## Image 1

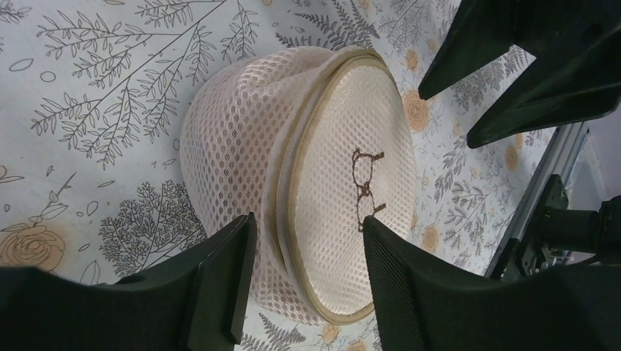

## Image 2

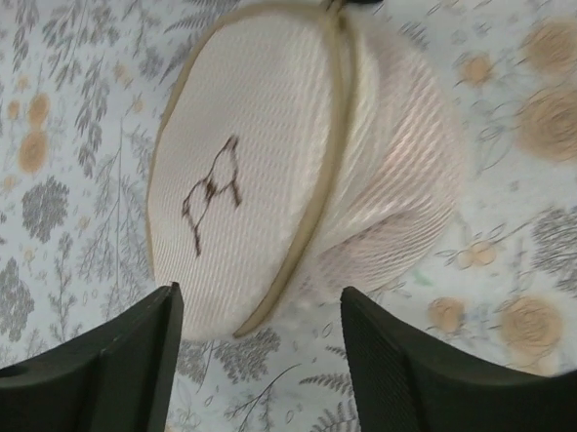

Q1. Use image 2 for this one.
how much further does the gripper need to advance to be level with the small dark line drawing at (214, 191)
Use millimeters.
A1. 55mm more.

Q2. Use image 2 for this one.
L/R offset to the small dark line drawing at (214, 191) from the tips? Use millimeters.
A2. 21mm to the left, approximately.

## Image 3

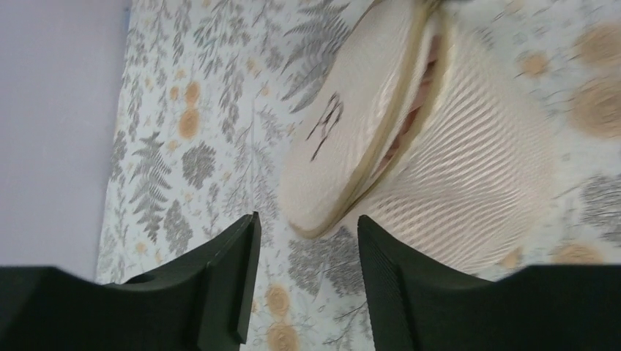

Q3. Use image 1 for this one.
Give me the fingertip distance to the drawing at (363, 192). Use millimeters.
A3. I'd put it at 69mm.

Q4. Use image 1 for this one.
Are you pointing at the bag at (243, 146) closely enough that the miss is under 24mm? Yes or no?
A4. no

